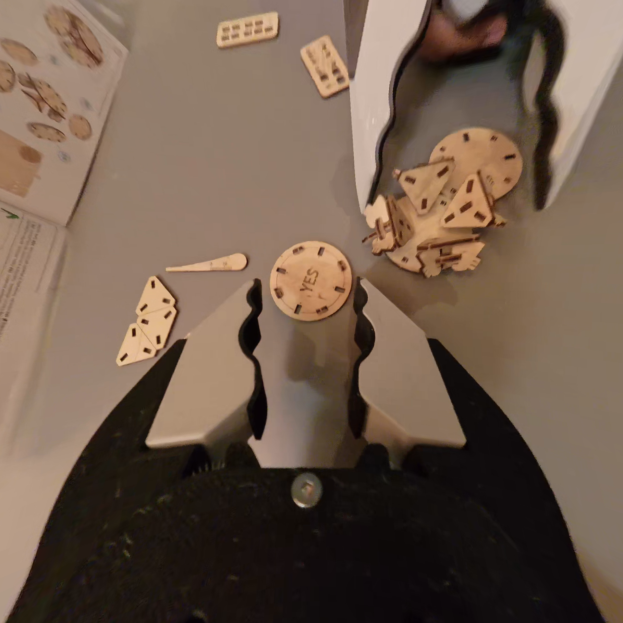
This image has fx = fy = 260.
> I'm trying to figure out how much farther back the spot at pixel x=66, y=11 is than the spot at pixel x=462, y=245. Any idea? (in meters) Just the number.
0.076
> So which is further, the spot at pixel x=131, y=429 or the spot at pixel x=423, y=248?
spot at pixel x=423, y=248
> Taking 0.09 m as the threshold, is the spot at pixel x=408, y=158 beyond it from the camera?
Yep.
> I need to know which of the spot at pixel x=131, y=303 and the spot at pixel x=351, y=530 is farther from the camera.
spot at pixel x=131, y=303
